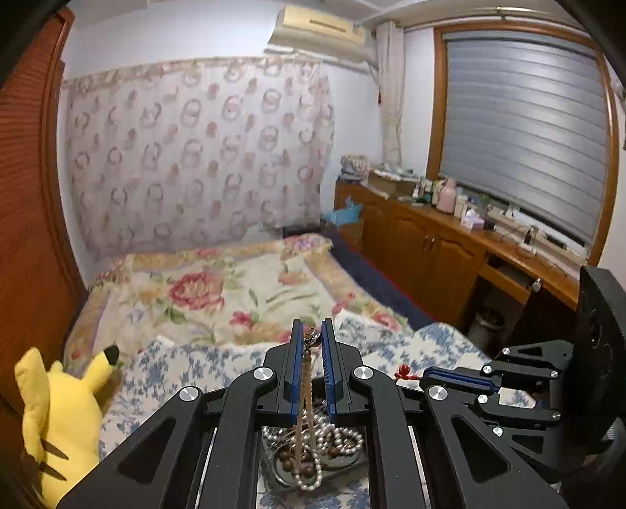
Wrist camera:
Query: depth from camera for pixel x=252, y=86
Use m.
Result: 1.459
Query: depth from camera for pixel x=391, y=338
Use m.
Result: 0.771
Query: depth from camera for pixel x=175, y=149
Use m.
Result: 1.447
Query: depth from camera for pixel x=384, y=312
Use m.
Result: 0.914
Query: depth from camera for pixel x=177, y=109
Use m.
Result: 1.296
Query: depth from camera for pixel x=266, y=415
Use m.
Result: 0.067
